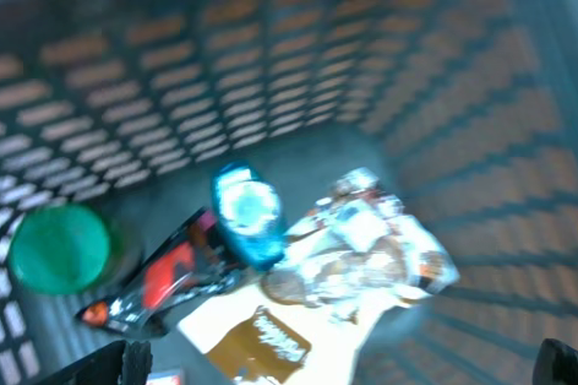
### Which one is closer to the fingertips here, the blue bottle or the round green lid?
The blue bottle

